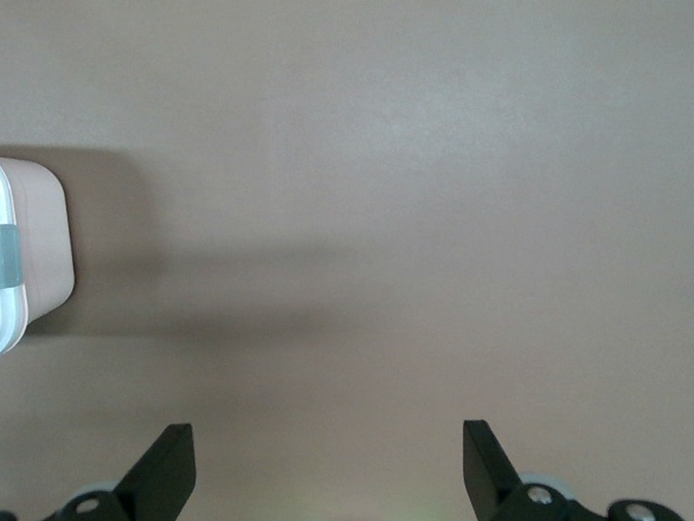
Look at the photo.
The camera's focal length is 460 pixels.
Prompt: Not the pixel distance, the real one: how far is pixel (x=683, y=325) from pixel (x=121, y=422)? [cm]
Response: Roughly 80.2 centimetres in a straight line.

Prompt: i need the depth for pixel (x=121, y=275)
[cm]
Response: 62.4 centimetres from the camera.

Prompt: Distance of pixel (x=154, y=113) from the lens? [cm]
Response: 58.4 centimetres or so.

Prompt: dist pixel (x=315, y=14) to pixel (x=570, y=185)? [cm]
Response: approx 38.3 centimetres

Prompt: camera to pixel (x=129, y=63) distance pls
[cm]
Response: Somewhere near 57.3 centimetres.

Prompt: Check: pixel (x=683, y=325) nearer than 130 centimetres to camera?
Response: Yes

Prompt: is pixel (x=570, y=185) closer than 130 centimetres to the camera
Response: Yes

